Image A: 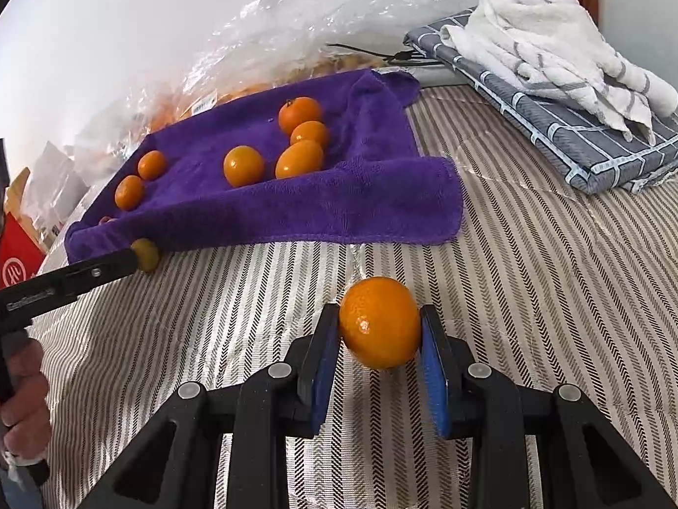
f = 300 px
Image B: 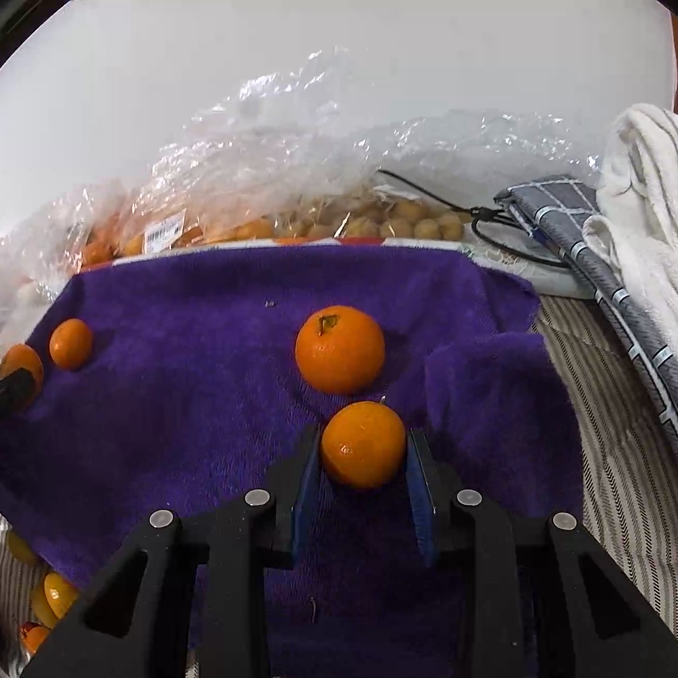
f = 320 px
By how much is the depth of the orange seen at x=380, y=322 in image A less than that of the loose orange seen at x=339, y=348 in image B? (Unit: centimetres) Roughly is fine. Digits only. 3
